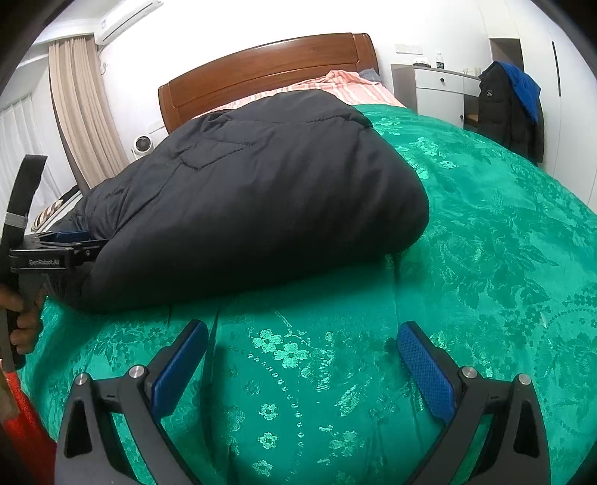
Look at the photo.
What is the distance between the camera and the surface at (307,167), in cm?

10.6cm

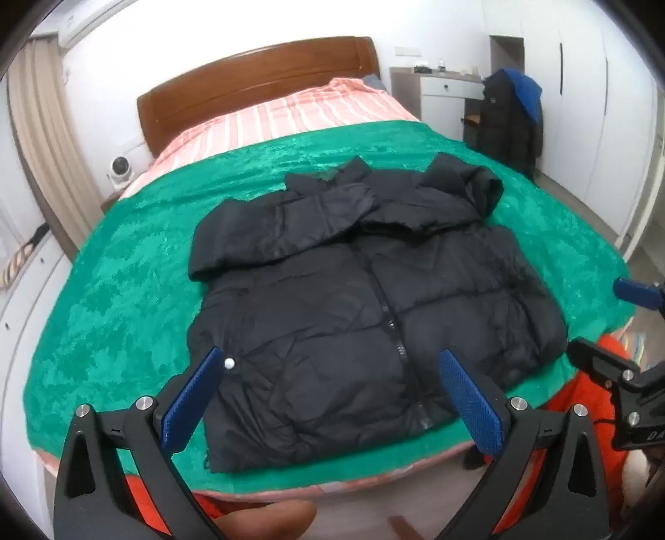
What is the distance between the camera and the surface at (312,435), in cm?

20.0cm

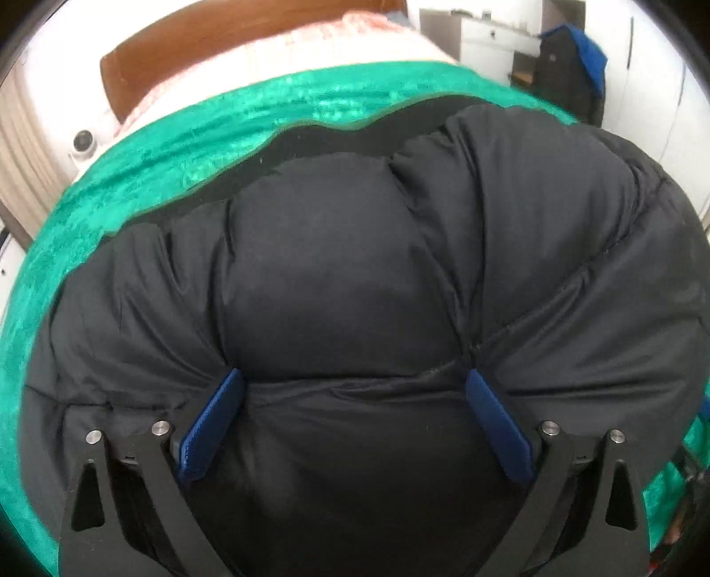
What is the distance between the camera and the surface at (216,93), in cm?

71.7cm

